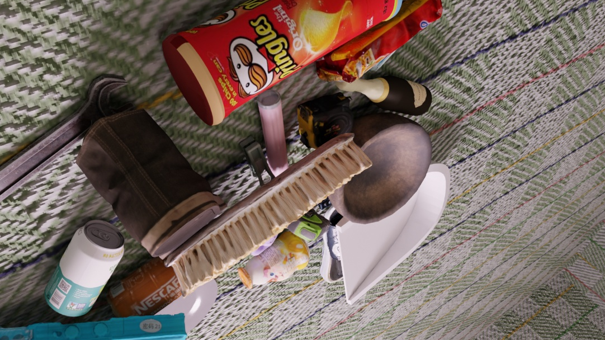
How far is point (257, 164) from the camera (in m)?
0.618
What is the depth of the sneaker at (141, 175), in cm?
51.9
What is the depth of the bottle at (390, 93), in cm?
66.6
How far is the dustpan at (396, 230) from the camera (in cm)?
86.0
